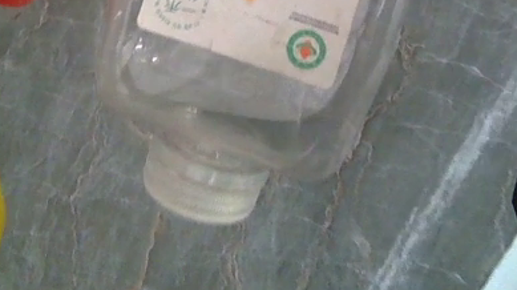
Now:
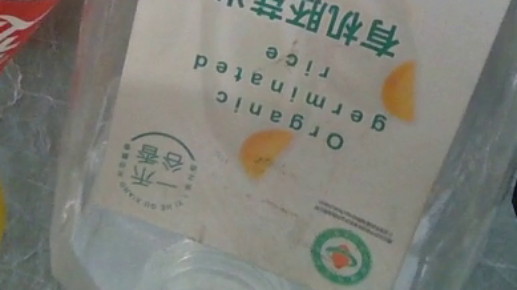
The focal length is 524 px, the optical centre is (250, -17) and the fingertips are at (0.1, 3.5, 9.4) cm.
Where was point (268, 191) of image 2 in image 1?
[258, 9]
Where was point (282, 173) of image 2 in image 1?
out of view
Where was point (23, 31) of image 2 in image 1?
out of view
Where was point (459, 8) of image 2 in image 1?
out of view
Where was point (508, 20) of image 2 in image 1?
out of view
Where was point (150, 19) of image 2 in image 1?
out of view
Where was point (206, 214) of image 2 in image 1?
[216, 30]
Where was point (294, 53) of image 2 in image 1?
out of view
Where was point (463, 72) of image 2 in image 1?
out of view
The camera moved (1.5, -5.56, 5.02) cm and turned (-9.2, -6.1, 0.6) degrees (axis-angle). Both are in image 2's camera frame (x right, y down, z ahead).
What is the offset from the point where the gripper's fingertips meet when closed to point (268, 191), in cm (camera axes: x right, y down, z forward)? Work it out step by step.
In image 1: (258, 9)
Lens distortion: small
Corrected for the turn = (258, 9) rotated by (9.2, 6.1, -0.6) degrees = (314, -76)
Disparity in y = -76 − 191 = -267 px
Pixels from centre = -76 − (-17) = -59 px
Depth = (focal length × move down − pixels from centre × move ahead) ÷ disparity = (524 × (-5.56) − (-59) × 5.02) ÷ (-267) = (-2913.44 − (-296.18)) ÷ (-267) = -2617.26 ÷ (-267) = 9.8 cm
Right of the camera = (x − centre x) × depth ÷ focal length = (268 − 250) × 9.8 ÷ 524 = 0.3 cm
Down from the camera = (y − centre y) × depth ÷ focal length = (191 − (-17)) × 9.8 ÷ 524 = 3.9 cm
From the fingertips = (right, down, depth) − fingertips = (0.3, 3.9, 9.8) − (0.1, 3.5, 9.4) = (0.2, 0.4, 0.4) cm
Between the fingers? yes
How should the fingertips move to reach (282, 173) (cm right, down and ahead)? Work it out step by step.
In image 1: out of view, so can't triangulate
Depth by eye ≈ 9.6 cm
Right of the camera = (x − centre x) × depth ÷ focal length = (282 − 250) × 9.6 ÷ 524 = 0.6 cm
Down from the camera = (y − centre y) × depth ÷ focal length = (173 − (-17)) × 9.6 ÷ 524 = 3.5 cm
From the fingertips = (right, down, depth) − fingertips = (0.6, 3.5, 9.6) − (0.1, 3.5, 9.4) = (0.5, 0.0, 0.2) cm
Between the fingers? yes
